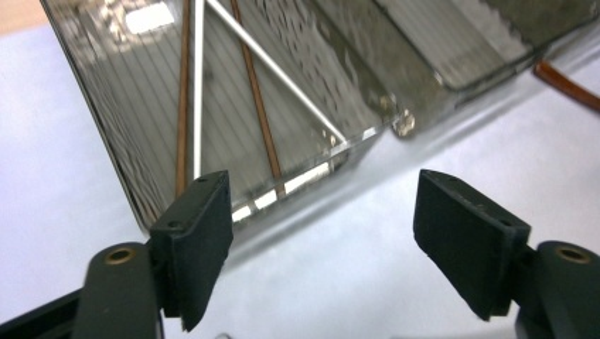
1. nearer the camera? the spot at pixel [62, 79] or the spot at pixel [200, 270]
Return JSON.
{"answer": "spot at pixel [200, 270]"}
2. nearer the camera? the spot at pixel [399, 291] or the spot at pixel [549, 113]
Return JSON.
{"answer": "spot at pixel [399, 291]"}
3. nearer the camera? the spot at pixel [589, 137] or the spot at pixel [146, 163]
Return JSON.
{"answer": "spot at pixel [146, 163]"}
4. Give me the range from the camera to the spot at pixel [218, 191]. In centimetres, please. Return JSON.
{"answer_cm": 8.7}
